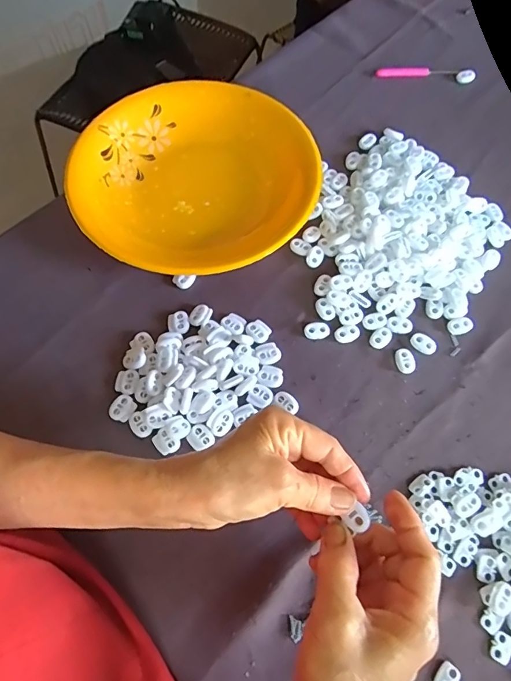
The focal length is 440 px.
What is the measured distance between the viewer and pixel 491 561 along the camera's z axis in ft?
1.077

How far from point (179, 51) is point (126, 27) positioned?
0.111 meters

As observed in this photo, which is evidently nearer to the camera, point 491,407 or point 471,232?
point 491,407

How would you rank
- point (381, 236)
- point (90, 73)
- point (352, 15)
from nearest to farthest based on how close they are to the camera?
1. point (381, 236)
2. point (352, 15)
3. point (90, 73)

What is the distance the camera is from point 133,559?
32.2 cm

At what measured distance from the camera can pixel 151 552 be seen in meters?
0.326

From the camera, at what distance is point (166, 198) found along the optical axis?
0.464m

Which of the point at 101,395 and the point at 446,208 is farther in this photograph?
the point at 446,208

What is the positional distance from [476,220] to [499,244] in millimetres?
33

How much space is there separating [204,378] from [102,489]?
13.9 centimetres

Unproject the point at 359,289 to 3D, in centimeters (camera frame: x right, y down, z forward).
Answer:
(9.8, -4.7, 41.7)

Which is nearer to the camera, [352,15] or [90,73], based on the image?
[352,15]

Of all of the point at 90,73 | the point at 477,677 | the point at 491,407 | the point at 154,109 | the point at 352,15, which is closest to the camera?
the point at 477,677

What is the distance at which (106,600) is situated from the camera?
0.302 metres

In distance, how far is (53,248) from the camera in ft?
1.428

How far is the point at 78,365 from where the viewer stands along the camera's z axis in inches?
15.14

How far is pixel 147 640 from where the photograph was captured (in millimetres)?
310

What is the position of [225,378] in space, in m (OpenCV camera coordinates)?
(-0.025, 0.032, 0.374)

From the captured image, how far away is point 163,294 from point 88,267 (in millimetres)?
80

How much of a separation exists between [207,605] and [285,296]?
0.852 feet

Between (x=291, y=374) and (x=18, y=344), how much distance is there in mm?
240

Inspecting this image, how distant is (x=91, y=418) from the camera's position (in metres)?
0.366

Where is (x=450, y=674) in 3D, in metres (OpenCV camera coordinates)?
(0.131, 0.226, 0.301)
